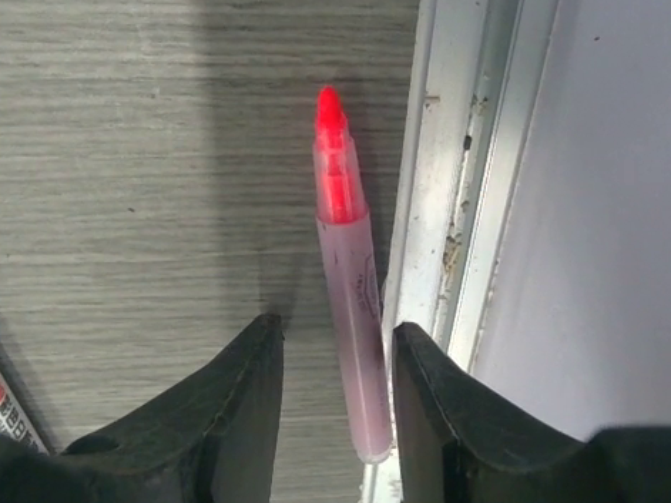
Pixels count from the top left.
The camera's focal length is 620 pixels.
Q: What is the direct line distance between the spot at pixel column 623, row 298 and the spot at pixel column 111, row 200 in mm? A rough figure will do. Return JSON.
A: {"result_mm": 104}
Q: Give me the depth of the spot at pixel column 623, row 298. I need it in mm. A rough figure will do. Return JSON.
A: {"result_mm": 117}
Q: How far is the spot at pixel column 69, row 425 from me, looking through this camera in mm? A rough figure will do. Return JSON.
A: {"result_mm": 166}
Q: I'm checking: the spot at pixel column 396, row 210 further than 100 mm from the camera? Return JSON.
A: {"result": true}
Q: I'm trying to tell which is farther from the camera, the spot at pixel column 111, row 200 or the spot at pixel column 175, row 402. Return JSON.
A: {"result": "spot at pixel column 111, row 200"}
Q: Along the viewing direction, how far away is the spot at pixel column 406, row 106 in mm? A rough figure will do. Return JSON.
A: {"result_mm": 120}
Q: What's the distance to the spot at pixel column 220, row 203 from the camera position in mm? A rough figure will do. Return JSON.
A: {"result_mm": 130}
